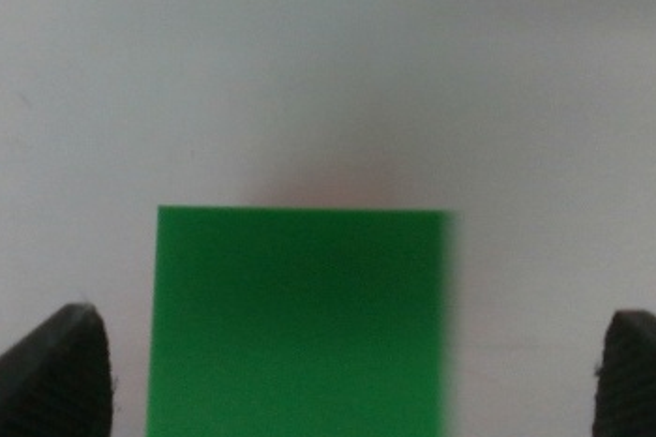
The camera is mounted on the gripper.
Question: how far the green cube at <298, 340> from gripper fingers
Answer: Distance is 0.9 in.

